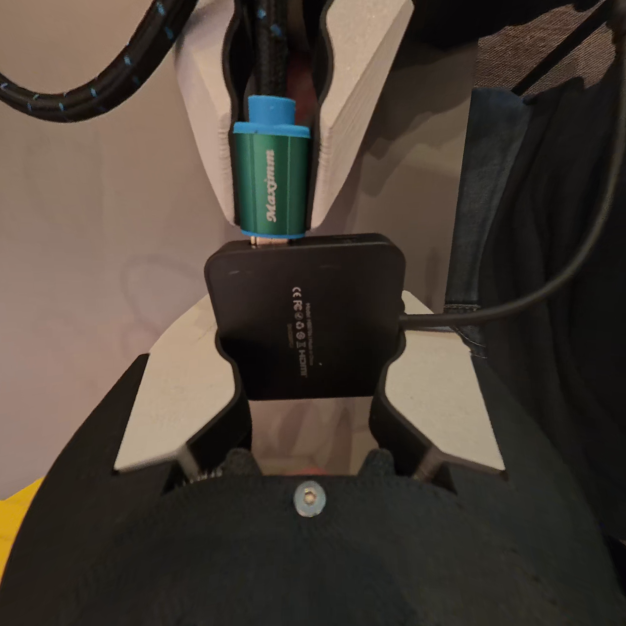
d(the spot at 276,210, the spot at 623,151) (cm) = 23
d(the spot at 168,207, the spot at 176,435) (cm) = 21
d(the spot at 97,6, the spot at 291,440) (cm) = 38
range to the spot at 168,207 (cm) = 22
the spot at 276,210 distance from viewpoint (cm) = 7
